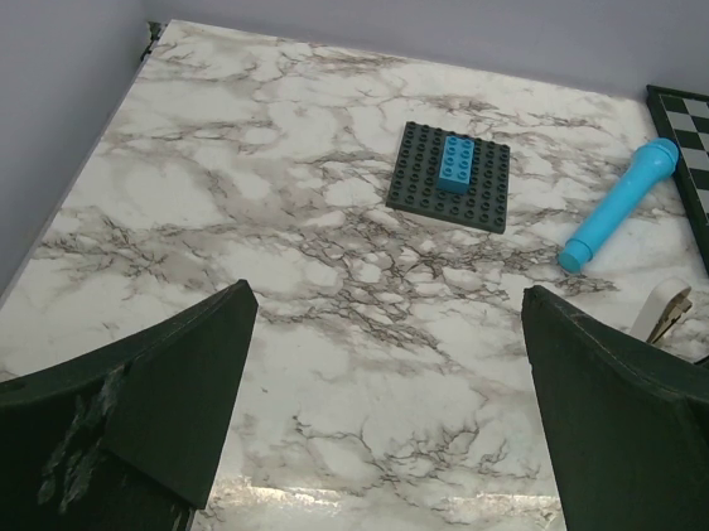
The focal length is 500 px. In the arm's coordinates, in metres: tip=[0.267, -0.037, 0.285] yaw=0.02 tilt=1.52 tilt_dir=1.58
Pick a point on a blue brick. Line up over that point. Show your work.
Blue brick: pixel (458, 151)
Where the gripper would land: (337, 478)
Offset right in the picture ≈ 0.102 m
Offset up in the picture ≈ 0.322 m
Picture right, in the arm's axes = (cos(yaw), sin(yaw)) = (cos(0.02), sin(0.02)) = (1.000, 0.020)
Picture up, in the arm's axes = (-sin(yaw), cos(yaw)) = (-0.020, 1.000)
Move = offset right × picture right + offset up × picture up = 0.102 × (1.000, 0.020) + 0.322 × (-0.020, 1.000) = (0.096, 0.324) m
Target = tip + move = (0.267, -0.037) + (0.096, 0.324) = (0.363, 0.287) m
Length of the move = √(0.096² + 0.324²) = 0.338 m
Lined up to begin with (within 0.02 m)? 0.338 ≥ 0.02, so no
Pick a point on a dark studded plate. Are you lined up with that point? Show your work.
Dark studded plate: pixel (481, 208)
Where the gripper would land: (337, 478)
Offset right in the picture ≈ 0.129 m
Offset up in the picture ≈ 0.264 m
Picture right, in the arm's axes = (cos(yaw), sin(yaw)) = (cos(0.02), sin(0.02)) = (1.000, 0.020)
Picture up, in the arm's axes = (-sin(yaw), cos(yaw)) = (-0.020, 1.000)
Move = offset right × picture right + offset up × picture up = 0.129 × (1.000, 0.020) + 0.264 × (-0.020, 1.000) = (0.124, 0.267) m
Target = tip + move = (0.267, -0.037) + (0.124, 0.267) = (0.391, 0.230) m
Length of the move = √(0.124² + 0.267²) = 0.294 m
Lined up (within 0.02 m)? 0.294 ≥ 0.02, so no
